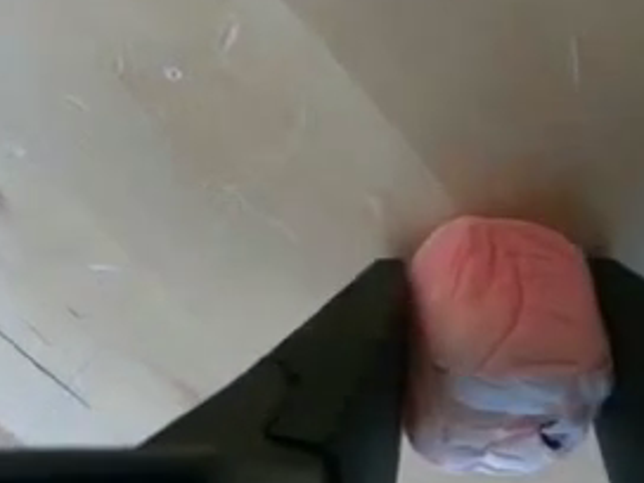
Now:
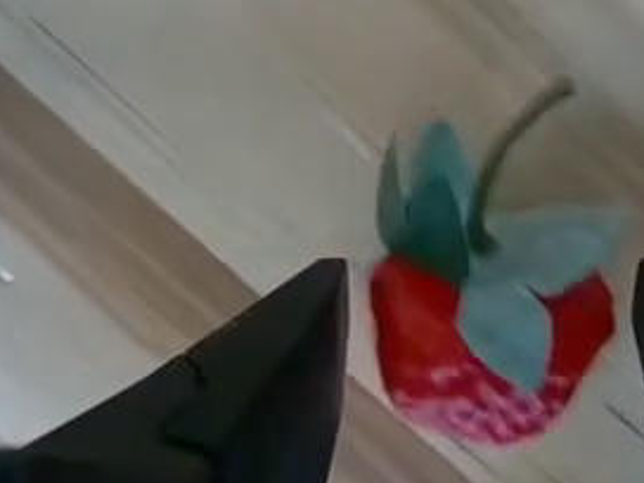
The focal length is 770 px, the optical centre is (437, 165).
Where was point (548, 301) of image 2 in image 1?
out of view
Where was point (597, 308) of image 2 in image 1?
out of view
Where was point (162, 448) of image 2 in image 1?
on the gripper
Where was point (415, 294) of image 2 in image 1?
out of view
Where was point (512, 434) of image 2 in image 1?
out of view
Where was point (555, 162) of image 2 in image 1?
out of view
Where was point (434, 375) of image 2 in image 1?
out of view
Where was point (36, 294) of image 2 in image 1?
out of view
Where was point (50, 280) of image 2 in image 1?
out of view
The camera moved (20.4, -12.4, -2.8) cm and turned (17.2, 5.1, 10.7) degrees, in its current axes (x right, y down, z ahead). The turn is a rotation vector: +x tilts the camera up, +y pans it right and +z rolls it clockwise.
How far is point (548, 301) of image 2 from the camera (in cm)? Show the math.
In image 1: out of view, so can't triangulate
Depth ~ 10.4 cm
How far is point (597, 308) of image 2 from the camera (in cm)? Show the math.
In image 1: out of view, so can't triangulate
Depth ~ 10.8 cm
